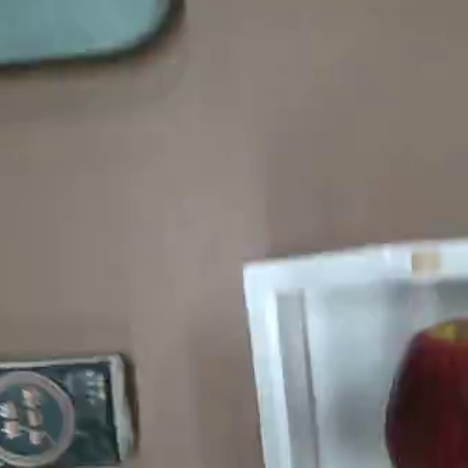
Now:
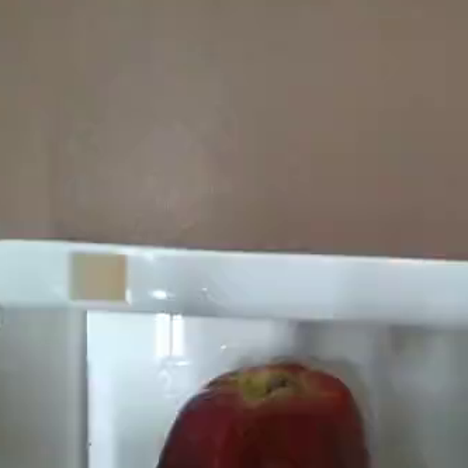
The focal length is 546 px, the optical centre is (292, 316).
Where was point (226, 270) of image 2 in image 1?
out of view
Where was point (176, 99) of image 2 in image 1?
[349, 150]
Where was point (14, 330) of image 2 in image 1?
[289, 320]
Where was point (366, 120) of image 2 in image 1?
out of view
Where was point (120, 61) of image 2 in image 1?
[307, 130]
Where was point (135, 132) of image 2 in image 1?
[324, 177]
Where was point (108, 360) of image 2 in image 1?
[325, 338]
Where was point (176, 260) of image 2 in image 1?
[464, 248]
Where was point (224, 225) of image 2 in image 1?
[393, 231]
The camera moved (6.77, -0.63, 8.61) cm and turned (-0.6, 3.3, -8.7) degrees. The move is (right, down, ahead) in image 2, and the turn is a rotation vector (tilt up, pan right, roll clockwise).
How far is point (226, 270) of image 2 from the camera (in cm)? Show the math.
In image 1: out of view, so can't triangulate
Estimated depth ~ 9.2 cm
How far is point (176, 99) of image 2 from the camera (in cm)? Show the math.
In image 1: (349, 150)
Lens distortion: small
Corrected for the turn = (349, 150) rotated by (0.6, -3.3, 8.7) degrees = (342, 153)
Disparity in x = 342 - 176 = 166 px
Pixels from centre = 342 - 292 = 50 px
Depth = (focal length * move right - pixels from centre * move ahead) / disparity = (546 * 6.77 - 50 * 8.61) / 166 = (3696.42 - 430.5) / 166 = 3265.92 / 166 = 19.7 cm
